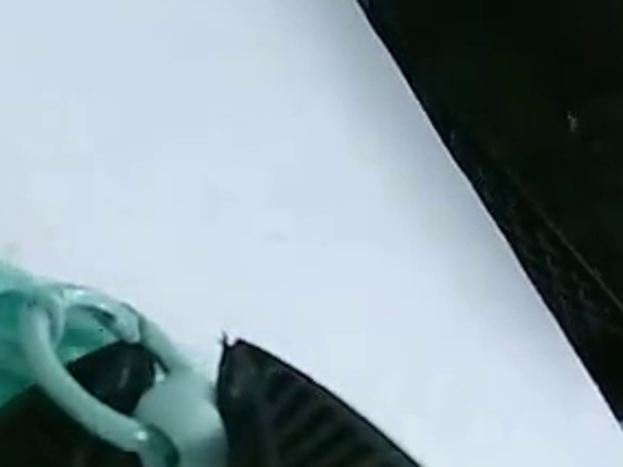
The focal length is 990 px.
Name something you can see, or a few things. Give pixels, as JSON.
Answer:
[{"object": "mint pull ring", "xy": [143, 419]}]

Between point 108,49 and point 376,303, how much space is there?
164 millimetres

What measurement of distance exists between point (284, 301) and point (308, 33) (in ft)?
0.490

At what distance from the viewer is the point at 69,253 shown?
36.1 centimetres

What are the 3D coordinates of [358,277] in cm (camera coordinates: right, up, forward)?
(2.1, -2.0, 45.2)

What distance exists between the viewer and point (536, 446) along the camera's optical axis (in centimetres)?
48.3

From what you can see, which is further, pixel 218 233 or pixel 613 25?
pixel 613 25

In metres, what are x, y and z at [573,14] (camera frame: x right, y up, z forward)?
(0.148, 0.125, 0.574)

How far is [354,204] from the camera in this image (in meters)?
0.468

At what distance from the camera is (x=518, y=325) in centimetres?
51.0

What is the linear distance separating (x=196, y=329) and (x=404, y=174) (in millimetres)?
162

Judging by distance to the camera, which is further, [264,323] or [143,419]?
[264,323]

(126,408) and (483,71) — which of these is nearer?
(126,408)

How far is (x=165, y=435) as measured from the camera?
4.73 inches

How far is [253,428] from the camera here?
12.0 cm

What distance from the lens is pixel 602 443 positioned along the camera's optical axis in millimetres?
515

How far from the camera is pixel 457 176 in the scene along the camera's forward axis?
526 mm

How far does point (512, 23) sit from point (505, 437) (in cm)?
26.3
